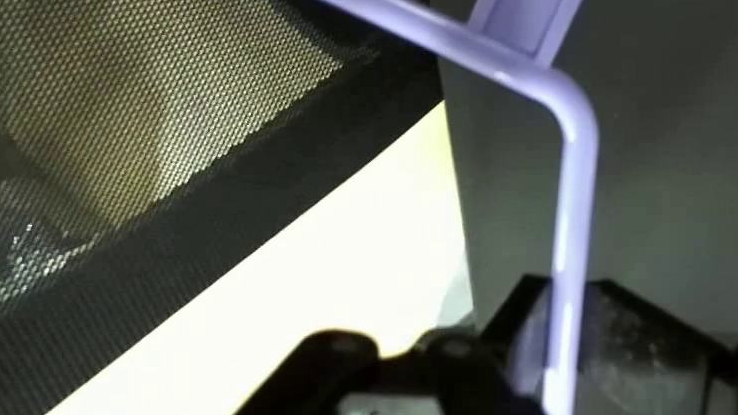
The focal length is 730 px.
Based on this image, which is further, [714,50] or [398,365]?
[714,50]

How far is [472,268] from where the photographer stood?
12.08 inches

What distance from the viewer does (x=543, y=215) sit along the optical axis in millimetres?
283

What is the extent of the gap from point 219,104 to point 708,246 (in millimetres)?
225

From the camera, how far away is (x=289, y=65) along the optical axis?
381 millimetres

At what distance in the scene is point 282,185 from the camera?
326mm

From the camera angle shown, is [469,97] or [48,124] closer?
[469,97]

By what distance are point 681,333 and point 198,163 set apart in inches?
9.73

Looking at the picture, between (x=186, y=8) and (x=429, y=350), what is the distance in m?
0.282

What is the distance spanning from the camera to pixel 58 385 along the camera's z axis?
266 mm

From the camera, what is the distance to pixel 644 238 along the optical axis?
10.57 inches

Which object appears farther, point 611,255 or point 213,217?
point 213,217

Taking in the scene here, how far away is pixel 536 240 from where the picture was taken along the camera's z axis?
0.946ft

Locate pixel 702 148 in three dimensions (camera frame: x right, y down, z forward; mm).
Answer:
(116, -21, 248)

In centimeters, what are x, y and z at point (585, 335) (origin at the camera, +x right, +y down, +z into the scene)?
(4.7, 2.8, 15.5)

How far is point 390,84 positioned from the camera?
367 mm

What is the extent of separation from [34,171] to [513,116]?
0.186m

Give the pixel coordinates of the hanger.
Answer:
(579, 171)
